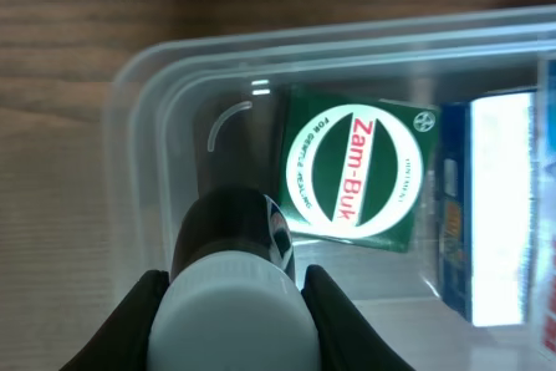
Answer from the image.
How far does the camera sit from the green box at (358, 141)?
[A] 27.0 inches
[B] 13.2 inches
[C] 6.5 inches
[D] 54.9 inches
[C]
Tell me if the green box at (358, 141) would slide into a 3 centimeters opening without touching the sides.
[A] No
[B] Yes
[A]
